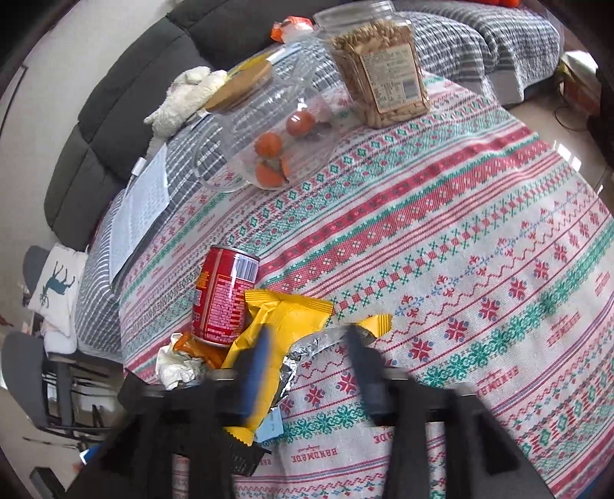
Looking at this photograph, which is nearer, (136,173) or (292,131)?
(292,131)

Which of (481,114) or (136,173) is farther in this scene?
(136,173)

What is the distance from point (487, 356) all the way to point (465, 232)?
0.092m

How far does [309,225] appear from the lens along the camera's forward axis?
22.4 centimetres

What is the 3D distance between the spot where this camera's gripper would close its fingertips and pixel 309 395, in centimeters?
7.0

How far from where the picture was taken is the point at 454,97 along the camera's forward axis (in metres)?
0.198

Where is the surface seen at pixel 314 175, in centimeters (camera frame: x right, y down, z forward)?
(0.6, -10.4, 24.7)

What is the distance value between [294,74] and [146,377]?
468mm

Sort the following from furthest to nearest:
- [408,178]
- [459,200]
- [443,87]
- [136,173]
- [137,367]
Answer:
[136,173], [137,367], [443,87], [408,178], [459,200]

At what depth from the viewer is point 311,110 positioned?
0.203 m

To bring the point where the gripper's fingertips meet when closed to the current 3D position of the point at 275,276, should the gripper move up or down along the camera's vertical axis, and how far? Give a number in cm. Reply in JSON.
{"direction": "up", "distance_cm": 3.0}

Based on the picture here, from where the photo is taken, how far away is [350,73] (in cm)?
18.4

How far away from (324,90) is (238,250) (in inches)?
11.82

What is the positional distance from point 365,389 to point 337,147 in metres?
0.250

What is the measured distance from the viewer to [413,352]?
0.144 m

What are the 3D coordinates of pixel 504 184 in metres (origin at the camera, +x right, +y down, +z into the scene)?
(0.169, -0.074, 0.143)

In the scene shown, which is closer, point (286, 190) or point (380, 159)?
point (380, 159)

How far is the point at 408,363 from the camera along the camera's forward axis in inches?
5.60

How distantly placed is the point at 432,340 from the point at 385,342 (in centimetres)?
3.4

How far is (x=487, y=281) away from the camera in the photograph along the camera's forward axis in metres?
0.131

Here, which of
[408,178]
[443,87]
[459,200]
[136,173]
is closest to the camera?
[459,200]

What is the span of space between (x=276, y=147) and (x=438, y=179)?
0.161 metres

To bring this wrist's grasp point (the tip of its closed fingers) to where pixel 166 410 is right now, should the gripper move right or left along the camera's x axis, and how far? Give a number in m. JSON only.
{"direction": "left", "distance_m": 0.050}

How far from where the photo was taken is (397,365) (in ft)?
0.477

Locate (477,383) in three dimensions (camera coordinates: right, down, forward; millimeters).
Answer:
(110, 74, 113)

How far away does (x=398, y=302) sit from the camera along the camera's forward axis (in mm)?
161

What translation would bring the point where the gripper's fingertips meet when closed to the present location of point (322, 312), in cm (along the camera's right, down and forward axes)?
(0.8, -0.7, 3.3)
